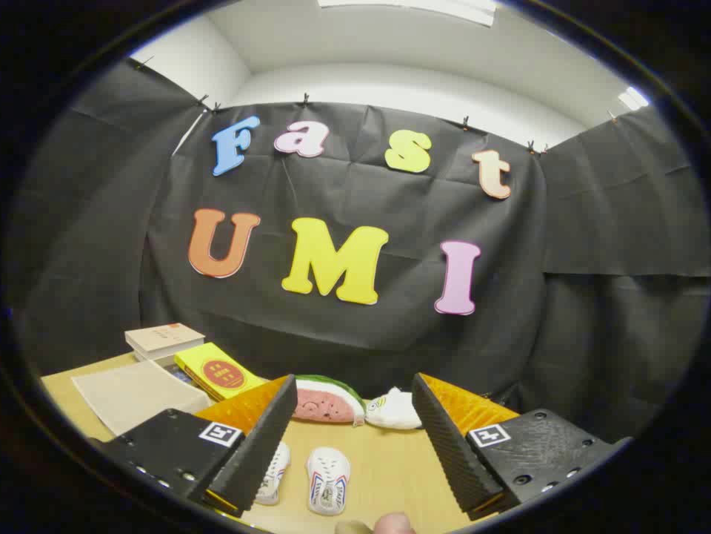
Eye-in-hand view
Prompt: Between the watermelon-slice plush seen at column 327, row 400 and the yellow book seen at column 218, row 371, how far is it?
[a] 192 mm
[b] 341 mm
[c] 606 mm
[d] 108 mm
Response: b

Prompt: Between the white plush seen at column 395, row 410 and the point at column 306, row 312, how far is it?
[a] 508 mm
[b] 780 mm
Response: a

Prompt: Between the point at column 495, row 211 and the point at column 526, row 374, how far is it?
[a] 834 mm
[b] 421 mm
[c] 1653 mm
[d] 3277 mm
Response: a

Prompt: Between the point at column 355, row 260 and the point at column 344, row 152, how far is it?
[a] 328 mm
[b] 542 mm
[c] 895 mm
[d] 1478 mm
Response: b

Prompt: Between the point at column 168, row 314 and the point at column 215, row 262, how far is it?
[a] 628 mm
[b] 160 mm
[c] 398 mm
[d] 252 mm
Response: c

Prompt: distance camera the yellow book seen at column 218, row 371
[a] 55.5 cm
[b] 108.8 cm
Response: a

